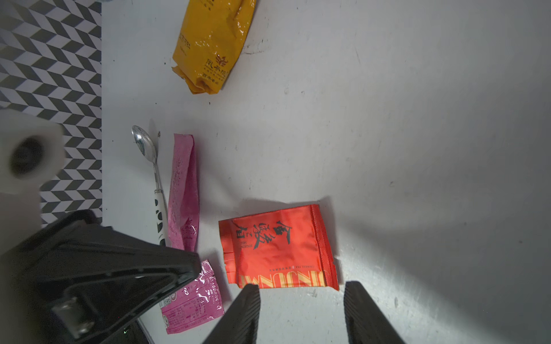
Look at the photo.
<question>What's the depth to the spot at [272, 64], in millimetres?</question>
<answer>149 mm</answer>
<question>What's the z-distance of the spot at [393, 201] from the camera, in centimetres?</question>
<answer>10.5 cm</answer>
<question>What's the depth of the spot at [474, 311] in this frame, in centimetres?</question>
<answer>8.6 cm</answer>
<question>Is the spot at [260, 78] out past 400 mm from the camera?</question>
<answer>No</answer>
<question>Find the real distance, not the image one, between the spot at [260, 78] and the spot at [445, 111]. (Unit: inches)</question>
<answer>4.9 in</answer>
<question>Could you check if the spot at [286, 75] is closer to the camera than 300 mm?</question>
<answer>Yes</answer>
